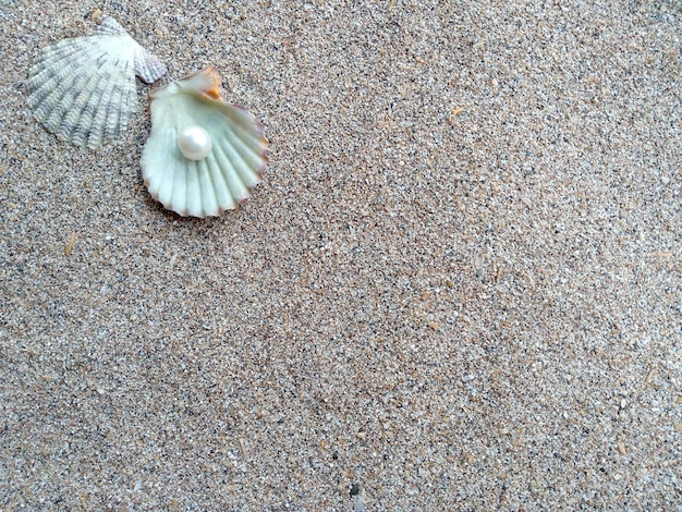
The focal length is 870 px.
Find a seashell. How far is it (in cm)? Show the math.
Pixel: (201, 147)
Endpoints: (191, 75), (211, 215)
Size in the image = √((211 − 191)² + (215 − 75)²) = 141 px
Actual size ≈ 3.8 cm
Distance from the camera = focal length × actual size / size in the image = 870 × 3.8 / 141 = 23.4 cm
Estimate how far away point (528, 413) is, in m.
0.24
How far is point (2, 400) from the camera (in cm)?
22.9
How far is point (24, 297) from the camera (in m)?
0.23
